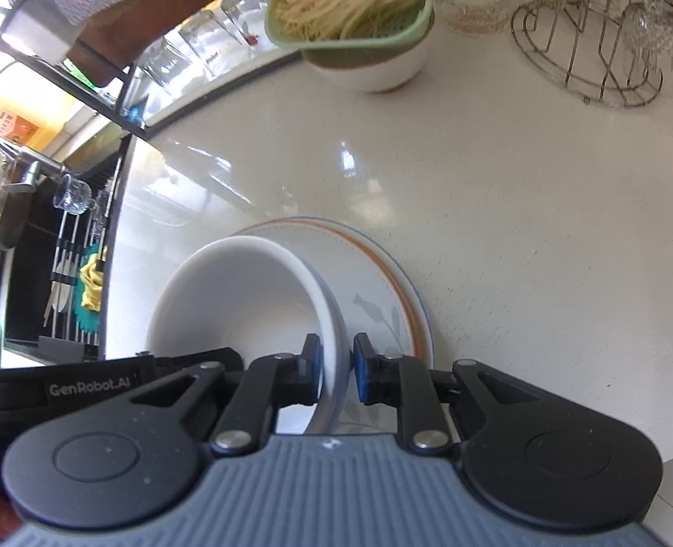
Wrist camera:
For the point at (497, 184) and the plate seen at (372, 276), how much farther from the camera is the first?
3.3 cm.
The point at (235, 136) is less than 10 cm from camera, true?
No.
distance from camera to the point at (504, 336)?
19.9 cm.
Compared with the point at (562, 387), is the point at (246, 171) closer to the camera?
No.
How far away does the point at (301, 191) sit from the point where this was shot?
28.0 cm.
